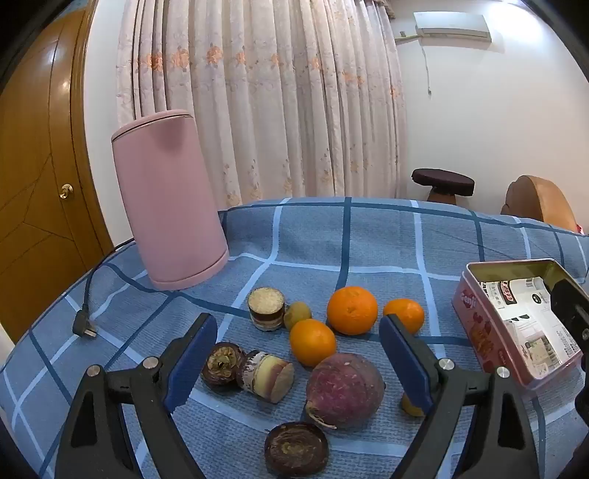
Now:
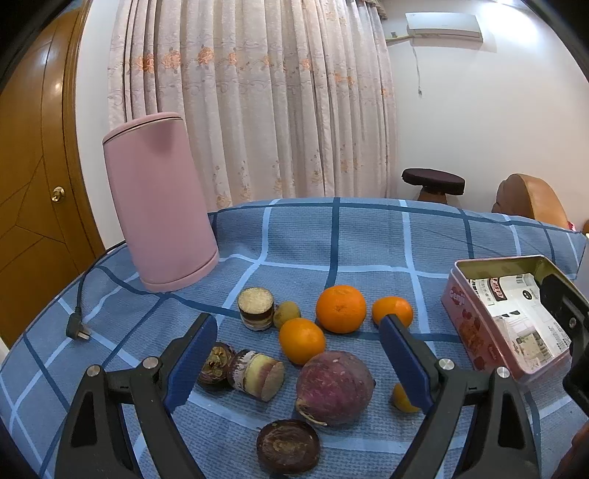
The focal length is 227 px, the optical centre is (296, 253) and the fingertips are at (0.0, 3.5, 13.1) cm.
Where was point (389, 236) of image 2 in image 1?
[400, 237]
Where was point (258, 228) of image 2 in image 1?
[268, 227]
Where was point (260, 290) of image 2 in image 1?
[270, 290]
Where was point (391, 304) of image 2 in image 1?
[402, 307]
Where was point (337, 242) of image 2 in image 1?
[348, 243]
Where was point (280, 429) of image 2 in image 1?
[289, 432]
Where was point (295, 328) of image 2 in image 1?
[306, 330]
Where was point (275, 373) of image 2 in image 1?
[284, 374]
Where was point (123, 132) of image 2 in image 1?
[131, 130]
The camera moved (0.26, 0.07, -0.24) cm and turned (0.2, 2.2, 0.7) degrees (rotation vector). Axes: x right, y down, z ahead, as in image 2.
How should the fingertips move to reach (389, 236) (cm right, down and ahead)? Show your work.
Match in image 1: (400, 237)
Lens distortion: small
Without the rotation = (400, 237) rotated by (-0.2, -2.2, -0.7) degrees = (389, 237)
Disparity in y = 237 - 236 = 1 px, too small to triangulate
Estimated depth ≈ 29.9 cm
Right of the camera ≈ 13.0 cm
Down from the camera ≈ -2.4 cm
Offset = (right, down, depth) - fingertips = (13.0, -2.4, 29.9) - (0.0, 3.5, 13.1) = (13.0, -5.9, 16.8) cm
Between the fingers? no
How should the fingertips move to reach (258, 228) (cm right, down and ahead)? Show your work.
Match in image 1: (268, 227)
Lens distortion: small
Without the rotation = (268, 227) rotated by (-0.2, -2.2, -0.7) degrees = (259, 228)
Disparity in x = 259 - 258 = 1 px, too small to triangulate
Estimated depth ≈ 34.4 cm
Right of the camera = (x - centre x) · depth / focal length = (258 - 296) · 34.4 / 227 = -5.8 cm
Down from the camera = (y - centre y) · depth / focal length = (228 - 253) · 34.4 / 227 = -3.8 cm
Offset = (right, down, depth) - fingertips = (-5.8, -3.8, 34.4) - (0.0, 3.5, 13.1) = (-5.8, -7.3, 21.3) cm
Between the fingers? no
